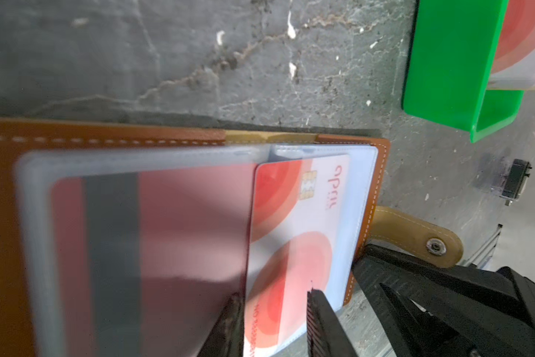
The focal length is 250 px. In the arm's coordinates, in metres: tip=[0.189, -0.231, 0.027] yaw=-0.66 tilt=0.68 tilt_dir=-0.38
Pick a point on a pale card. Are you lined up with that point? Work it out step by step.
Pale card: pixel (292, 264)
Where the gripper would land if lowered straight down: (260, 294)
Gap right in the picture ≈ 0.016 m
Gap up in the picture ≈ 0.005 m
Picture right, in the arm's axes = (cos(yaw), sin(yaw)) = (cos(-0.66), sin(-0.66)) = (0.790, -0.613)
Picture up, in the arm's axes = (-sin(yaw), cos(yaw)) = (0.613, 0.790)
Move = gap right × picture right + gap up × picture up = 0.016 × (0.790, -0.613) + 0.005 × (0.613, 0.790) = (0.016, -0.006) m
New position = tip + move = (0.189, -0.231) + (0.016, -0.006) = (0.205, -0.237) m
Length of the move = √(0.016² + (-0.006)²) = 0.017 m
Lined up (within 0.02 m)? 0.017 < 0.02, so yes
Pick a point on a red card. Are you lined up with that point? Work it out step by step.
Red card: pixel (153, 245)
Where the gripper would land if lowered straight down: (260, 294)
Gap right in the picture ≈ -0.035 m
Gap up in the picture ≈ 0.036 m
Picture right, in the arm's axes = (cos(yaw), sin(yaw)) = (cos(-0.66), sin(-0.66)) = (0.790, -0.613)
Picture up, in the arm's axes = (-sin(yaw), cos(yaw)) = (0.613, 0.790)
Move = gap right × picture right + gap up × picture up = -0.035 × (0.790, -0.613) + 0.036 × (0.613, 0.790) = (-0.006, 0.050) m
New position = tip + move = (0.189, -0.231) + (-0.006, 0.050) = (0.183, -0.181) m
Length of the move = √((-0.006)² + 0.050²) = 0.050 m
Lined up (within 0.02 m)? 0.050 ≥ 0.02, so no
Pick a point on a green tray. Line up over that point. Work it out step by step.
Green tray: pixel (452, 54)
Where the gripper would land if lowered straight down: (260, 294)
Gap right in the picture ≈ 0.100 m
Gap up in the picture ≈ 0.089 m
Picture right, in the arm's axes = (cos(yaw), sin(yaw)) = (cos(-0.66), sin(-0.66)) = (0.790, -0.613)
Picture up, in the arm's axes = (-sin(yaw), cos(yaw)) = (0.613, 0.790)
Move = gap right × picture right + gap up × picture up = 0.100 × (0.790, -0.613) + 0.089 × (0.613, 0.790) = (0.134, 0.009) m
New position = tip + move = (0.189, -0.231) + (0.134, 0.009) = (0.323, -0.222) m
Length of the move = √(0.134² + 0.009²) = 0.134 m
Lined up to begin with (within 0.02 m)? 0.134 ≥ 0.02, so no
